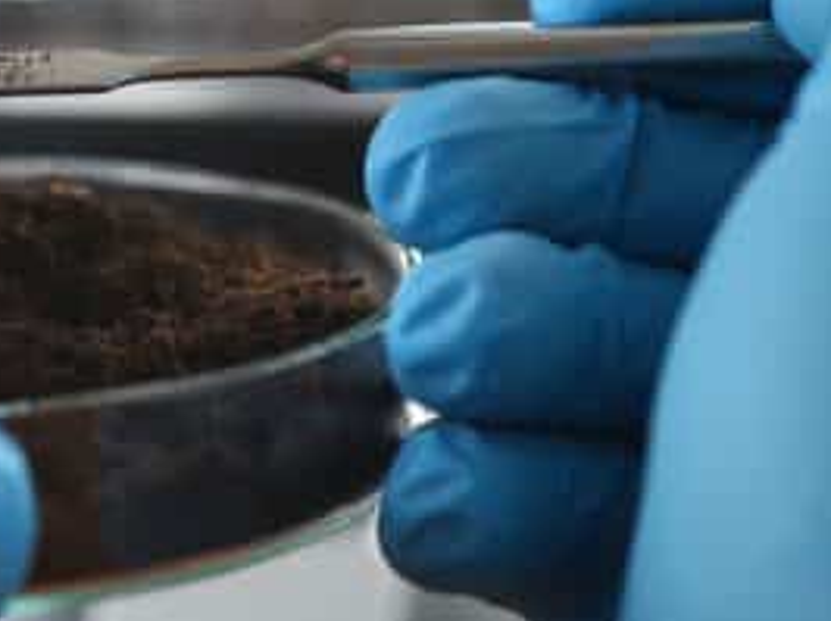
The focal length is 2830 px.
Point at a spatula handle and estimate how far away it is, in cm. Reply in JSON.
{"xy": [548, 54], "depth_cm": 26.9}
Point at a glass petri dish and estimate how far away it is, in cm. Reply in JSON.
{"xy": [82, 450], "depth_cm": 24.4}
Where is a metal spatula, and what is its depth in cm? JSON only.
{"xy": [332, 60], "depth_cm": 26.7}
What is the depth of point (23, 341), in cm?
25.9
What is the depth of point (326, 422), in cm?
25.9
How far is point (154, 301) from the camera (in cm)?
27.4
